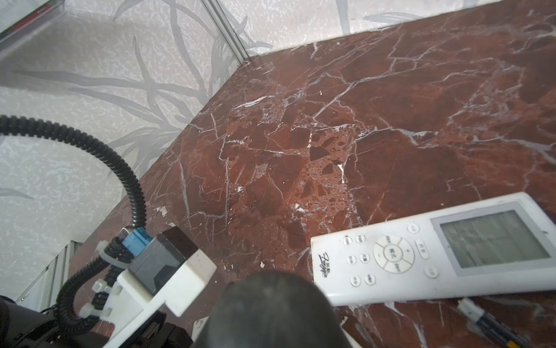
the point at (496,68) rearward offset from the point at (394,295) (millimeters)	77
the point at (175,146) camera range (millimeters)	556
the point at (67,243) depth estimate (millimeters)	549
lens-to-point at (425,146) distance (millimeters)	219
